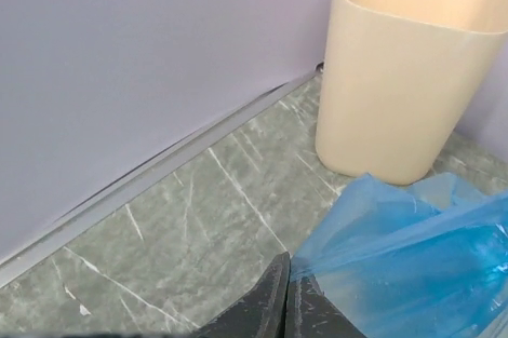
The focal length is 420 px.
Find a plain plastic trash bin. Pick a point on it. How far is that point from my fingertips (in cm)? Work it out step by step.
Where the fingertips would meet: pixel (293, 265), depth ≈ 14.9 cm
Plain plastic trash bin: pixel (420, 24), depth ≈ 42.6 cm
Forward = object depth − fingertip depth = 42.6 − 14.9 = 27.7 cm
Right of the fingertips ≈ 11.8 cm
Down from the fingertips ≈ -21.1 cm
Total distance = √(forward² + right² + down²) = √(27.7² + 11.8² + (-21.1)²) = 36.8 cm
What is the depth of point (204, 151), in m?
0.643
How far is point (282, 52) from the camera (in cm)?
71.8
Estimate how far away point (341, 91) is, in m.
0.524
